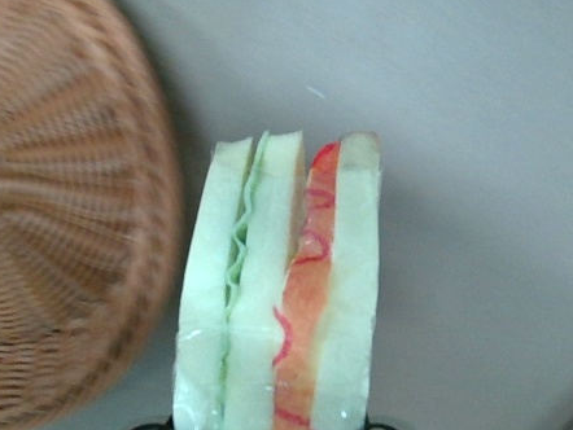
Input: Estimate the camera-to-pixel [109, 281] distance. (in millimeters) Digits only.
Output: 296
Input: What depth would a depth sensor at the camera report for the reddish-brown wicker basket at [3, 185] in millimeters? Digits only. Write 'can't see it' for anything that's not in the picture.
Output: 294
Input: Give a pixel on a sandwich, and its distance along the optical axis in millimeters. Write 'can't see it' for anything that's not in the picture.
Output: [280, 367], 110mm
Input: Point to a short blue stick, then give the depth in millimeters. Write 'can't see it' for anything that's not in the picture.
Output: can't see it
